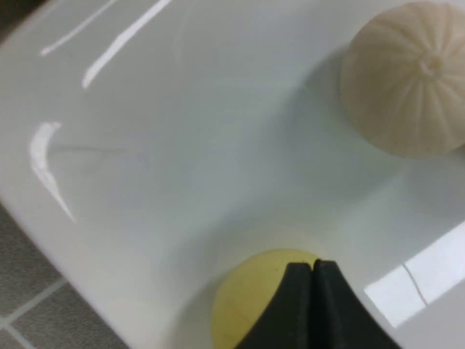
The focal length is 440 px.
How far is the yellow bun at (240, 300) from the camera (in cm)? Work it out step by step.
Real span ≈ 4.3 cm
Endpoints: (211, 330), (291, 249)
Apparent span = sqrt((291 - 211)^2 + (330 - 249)^2) = 114 px
Distance from the camera = focal length * real span / apparent span = 440 * 4.3 / 114 = 16.6 cm
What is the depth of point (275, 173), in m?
0.169
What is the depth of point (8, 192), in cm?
13.7
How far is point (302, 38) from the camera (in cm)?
16.1
